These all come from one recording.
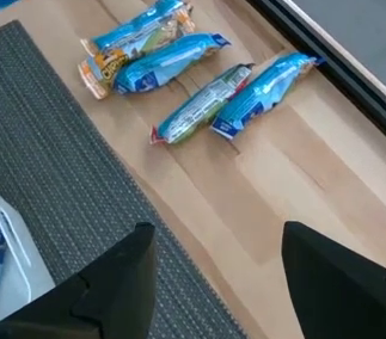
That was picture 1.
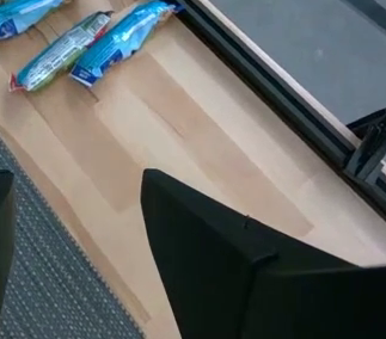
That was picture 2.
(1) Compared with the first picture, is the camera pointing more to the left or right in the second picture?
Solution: right
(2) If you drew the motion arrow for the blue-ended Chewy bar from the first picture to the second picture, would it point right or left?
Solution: left
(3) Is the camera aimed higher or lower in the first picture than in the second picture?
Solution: higher
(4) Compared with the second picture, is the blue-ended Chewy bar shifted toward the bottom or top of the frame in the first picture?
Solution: bottom
